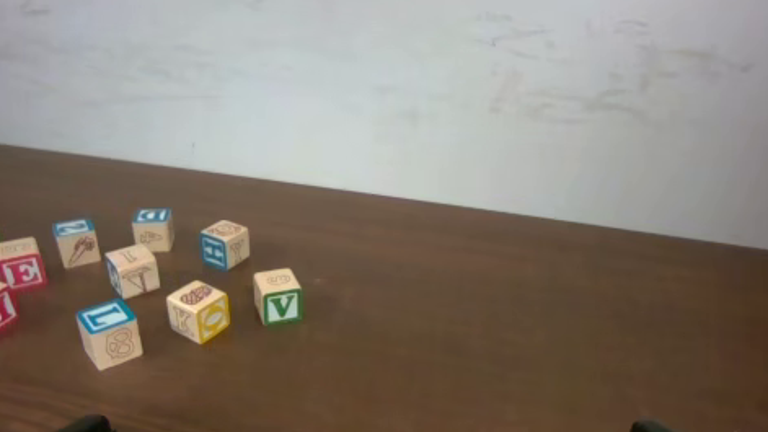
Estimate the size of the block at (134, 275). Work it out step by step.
Real size ≈ 3.9 cm
Opposite edges: (127, 246), (139, 294)
Size in the image = √((139 - 127)² + (294 - 246)²) = 49 px
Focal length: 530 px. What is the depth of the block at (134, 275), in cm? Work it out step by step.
Depth = focal length × real size / size in the image = 530 × 3.9 / 49 = 42.2 cm
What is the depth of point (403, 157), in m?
0.616
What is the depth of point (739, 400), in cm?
36.3
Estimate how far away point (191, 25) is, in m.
0.592
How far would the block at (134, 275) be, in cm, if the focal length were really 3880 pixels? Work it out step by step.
Depth = focal length × real size / size in the image = 3880 × 3.9 / 49 = 308.8 cm
